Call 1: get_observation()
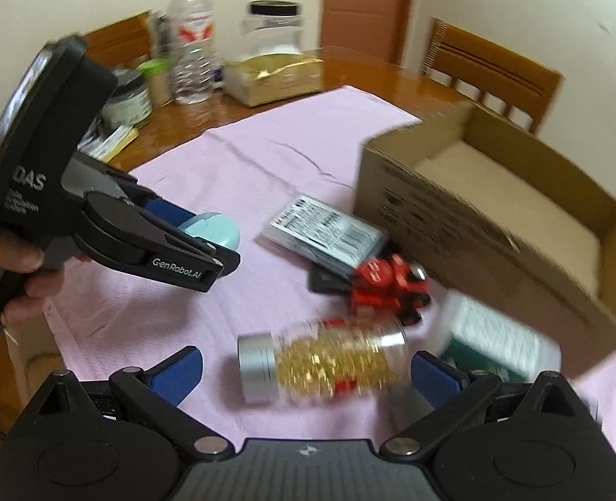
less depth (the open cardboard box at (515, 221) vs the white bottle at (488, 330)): The white bottle.
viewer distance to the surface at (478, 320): 15.9 centimeters.
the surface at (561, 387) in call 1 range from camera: 6.5 centimeters.
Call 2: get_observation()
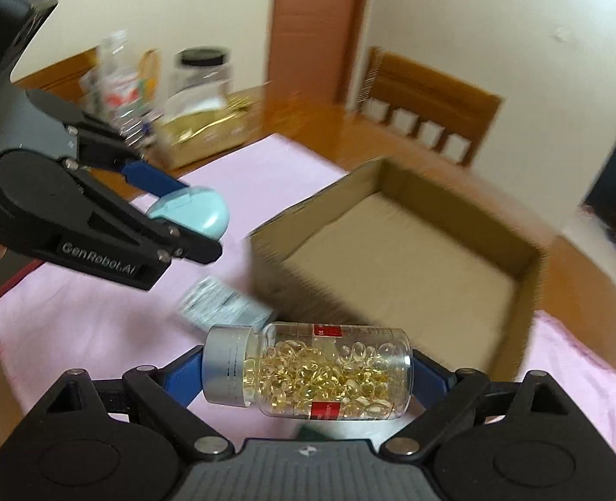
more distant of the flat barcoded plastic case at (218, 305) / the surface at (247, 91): The surface at (247, 91).
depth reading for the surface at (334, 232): 38.3 centimeters.
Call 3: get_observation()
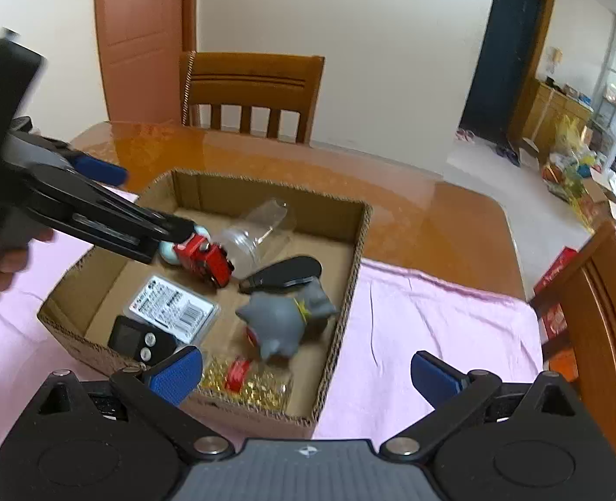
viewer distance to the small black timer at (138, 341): 25.3 centimeters.
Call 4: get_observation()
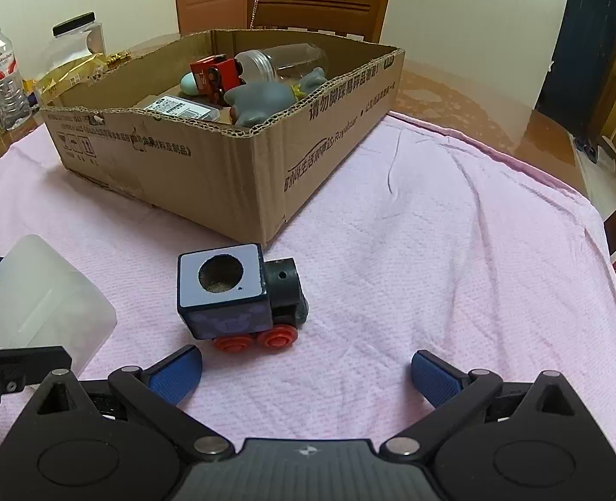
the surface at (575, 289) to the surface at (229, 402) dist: 23.5 centimeters.
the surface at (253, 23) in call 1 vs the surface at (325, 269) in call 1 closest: The surface at (325, 269) in call 1.
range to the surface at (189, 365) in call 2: 11.1 centimeters.
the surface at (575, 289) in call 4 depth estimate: 17.1 centimeters.
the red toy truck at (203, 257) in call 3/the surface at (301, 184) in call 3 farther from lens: The surface at (301, 184) in call 3.
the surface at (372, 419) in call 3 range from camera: 25.1 centimeters.
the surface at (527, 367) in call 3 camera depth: 28.7 centimeters.
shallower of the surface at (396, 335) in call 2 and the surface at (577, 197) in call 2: The surface at (396, 335) in call 2.
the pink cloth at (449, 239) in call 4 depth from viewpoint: 19.8 centimeters.
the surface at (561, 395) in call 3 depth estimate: 6.3 centimeters.
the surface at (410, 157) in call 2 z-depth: 58.1 centimeters.
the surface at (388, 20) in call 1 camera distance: 172.3 centimeters.
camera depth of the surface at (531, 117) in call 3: 262.9 centimeters.
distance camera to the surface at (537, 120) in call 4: 38.4 centimeters.
